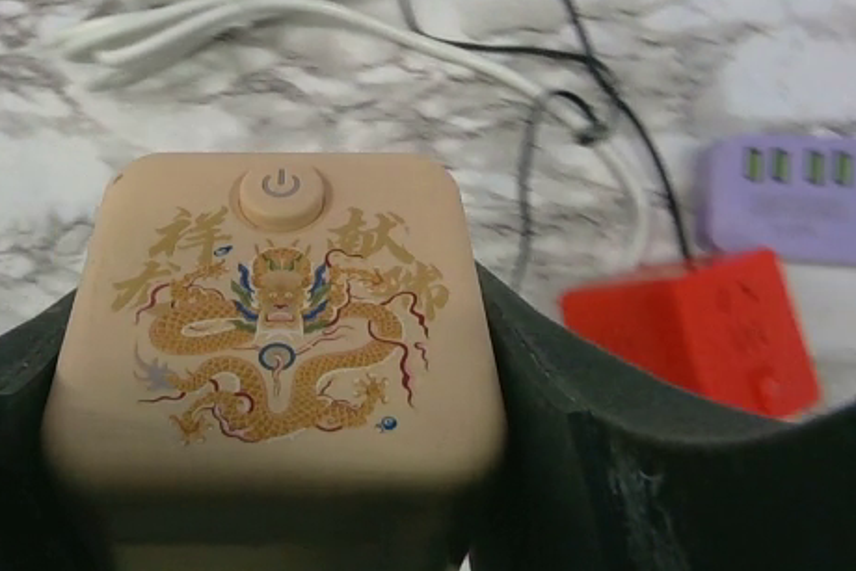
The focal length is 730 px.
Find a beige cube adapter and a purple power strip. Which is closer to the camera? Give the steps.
Beige cube adapter: at (274, 417), depth ~ 8.7 cm
Purple power strip: at (815, 199), depth ~ 28.1 cm
Comparison: 8.7 < 28.1
Closer: beige cube adapter
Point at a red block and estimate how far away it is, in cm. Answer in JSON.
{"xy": [711, 326], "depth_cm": 24.8}
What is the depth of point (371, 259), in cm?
10.4
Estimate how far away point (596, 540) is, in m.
0.07
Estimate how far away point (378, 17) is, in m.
0.36
